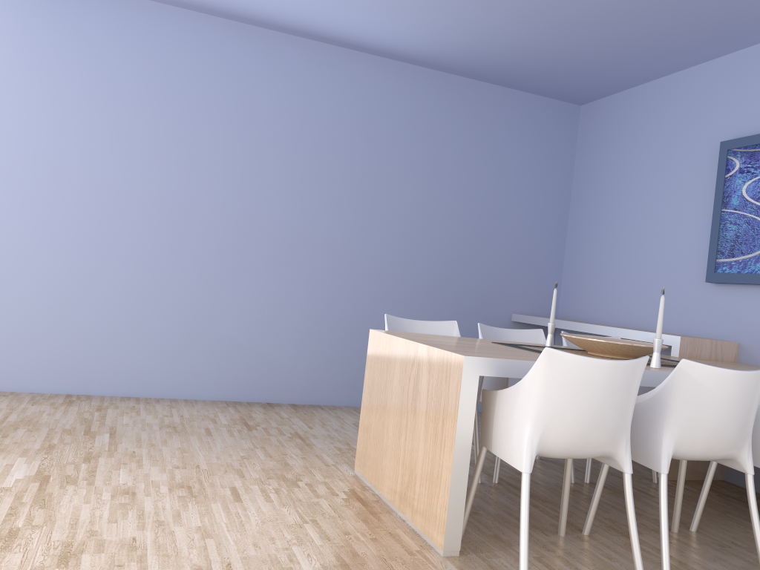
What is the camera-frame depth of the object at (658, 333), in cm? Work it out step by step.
Edge pixels: (662, 287), (656, 368)
Real span parallel to the image plane ≈ 34.2 cm
Span in pixels = √((662 - 656)² + (368 - 287)²) = 81 px
Focal length ≈ 660 px
Depth = focal length × real span / span in pixels = 660 × 34.2 / 81 = 278.7 cm
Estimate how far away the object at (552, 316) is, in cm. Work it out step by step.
Edge pixels: (556, 282), (549, 346)
Real span parallel to the image plane ≈ 34.1 cm
Span in pixels = √((556 - 549)² + (346 - 282)²) = 64 px
Depth = focal length × real span / span in pixels = 660 × 34.1 / 64 = 351.7 cm
